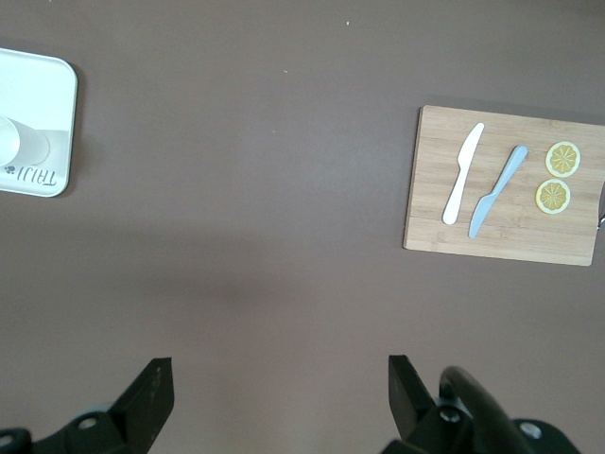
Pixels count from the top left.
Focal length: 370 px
### Depth comparison between the cup at column 18, row 142 and the spot at column 500, row 412: which is farther?
the cup at column 18, row 142

### Estimate how far from the lens the spot at column 88, row 131 is.
about 59.6 cm

### What distance separates the spot at column 360, row 329 from the cup at column 18, row 142?
about 63.4 cm

### Need depth of the spot at column 360, row 329 from the camera.
about 64.3 cm

### Is the spot at column 463, row 314 more than 100 cm from where the picture was taken? Reply YES or NO.
NO

